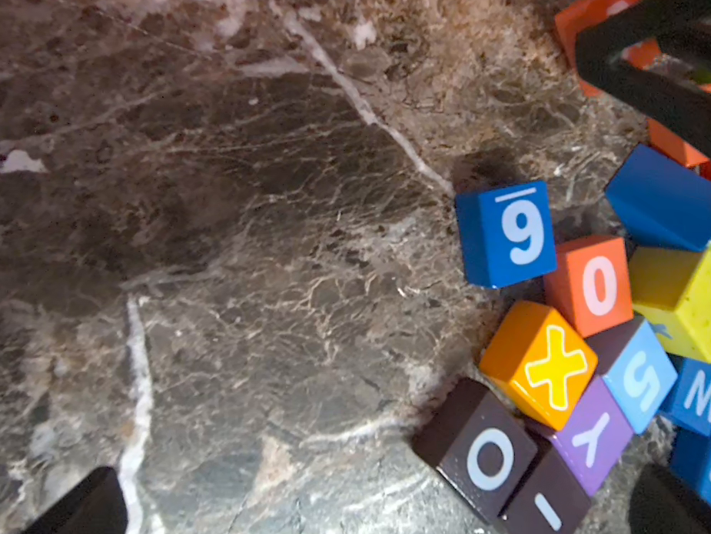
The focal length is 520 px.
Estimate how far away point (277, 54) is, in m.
0.15
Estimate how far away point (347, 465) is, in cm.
16.2
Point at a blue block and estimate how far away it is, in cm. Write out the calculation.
Position in the image: (672, 208)
Edges: (643, 244), (686, 168)
Apparent span = sqrt((686 - 643)^2 + (244 - 168)^2) = 87 px
Actual span ≈ 3.3 cm
Distance from the camera = focal length * actual span / apparent span = 520 * 3.3 / 87 = 19.7 cm
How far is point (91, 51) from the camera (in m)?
0.13
